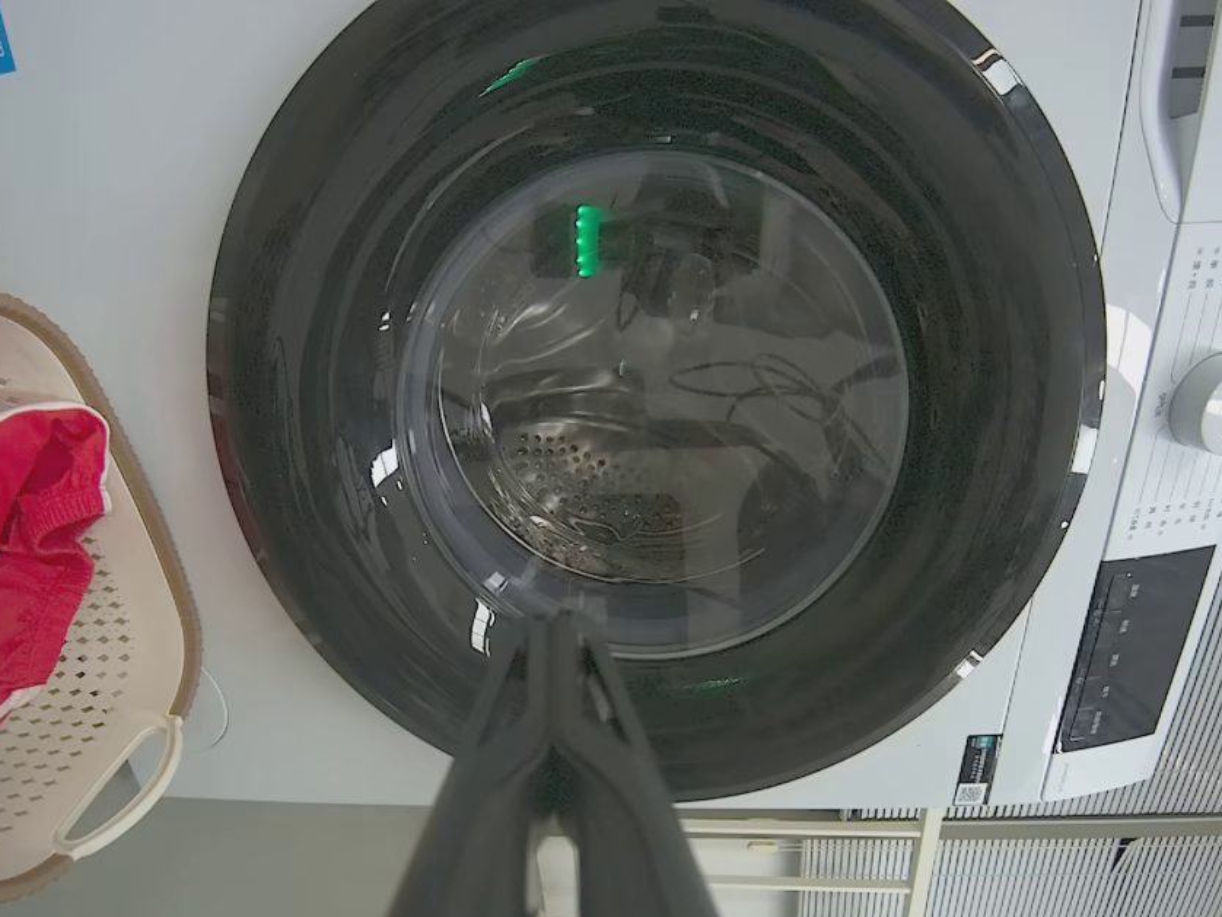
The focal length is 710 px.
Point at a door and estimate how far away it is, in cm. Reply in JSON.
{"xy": [659, 395], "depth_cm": 45.5}
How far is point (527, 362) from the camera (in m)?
0.46
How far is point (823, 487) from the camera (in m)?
0.45
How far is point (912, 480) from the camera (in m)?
0.42
